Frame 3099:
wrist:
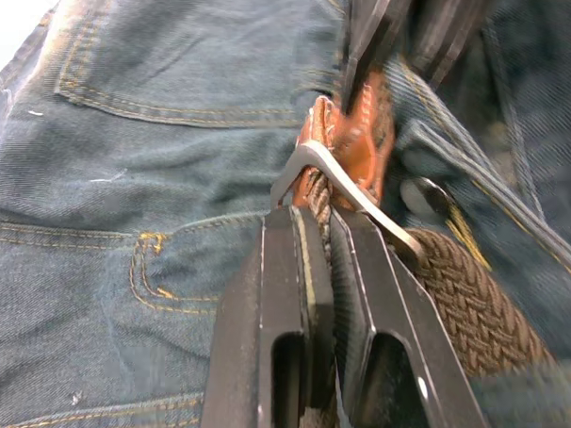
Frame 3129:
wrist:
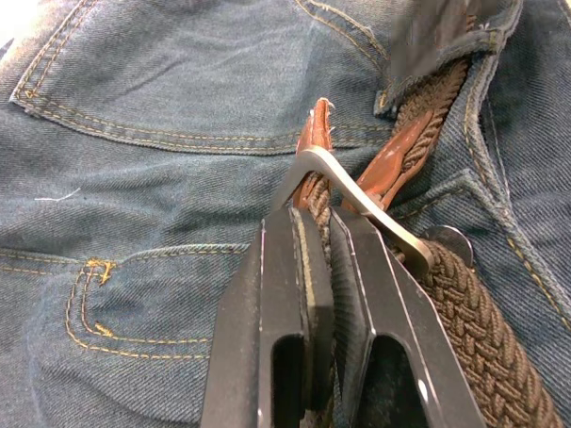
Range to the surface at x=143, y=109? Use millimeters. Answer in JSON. {"estimate_mm": 154}
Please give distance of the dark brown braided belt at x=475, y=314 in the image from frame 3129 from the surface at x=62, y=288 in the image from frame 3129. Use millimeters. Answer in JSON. {"estimate_mm": 116}
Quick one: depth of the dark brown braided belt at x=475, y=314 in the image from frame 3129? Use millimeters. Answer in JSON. {"estimate_mm": 76}
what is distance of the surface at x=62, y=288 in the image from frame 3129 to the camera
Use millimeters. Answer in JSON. {"estimate_mm": 115}
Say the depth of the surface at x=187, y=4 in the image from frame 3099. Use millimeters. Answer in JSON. {"estimate_mm": 202}
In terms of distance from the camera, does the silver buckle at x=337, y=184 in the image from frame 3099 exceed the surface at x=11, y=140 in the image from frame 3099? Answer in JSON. {"estimate": false}
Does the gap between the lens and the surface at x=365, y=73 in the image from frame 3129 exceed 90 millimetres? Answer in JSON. {"estimate": true}
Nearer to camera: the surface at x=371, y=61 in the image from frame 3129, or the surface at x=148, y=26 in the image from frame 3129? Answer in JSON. {"estimate": "surface at x=371, y=61 in the image from frame 3129"}
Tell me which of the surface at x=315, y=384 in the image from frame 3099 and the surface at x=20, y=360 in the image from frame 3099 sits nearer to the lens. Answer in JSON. {"estimate": "surface at x=315, y=384 in the image from frame 3099"}
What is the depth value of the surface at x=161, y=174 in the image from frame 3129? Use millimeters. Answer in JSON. {"estimate_mm": 128}
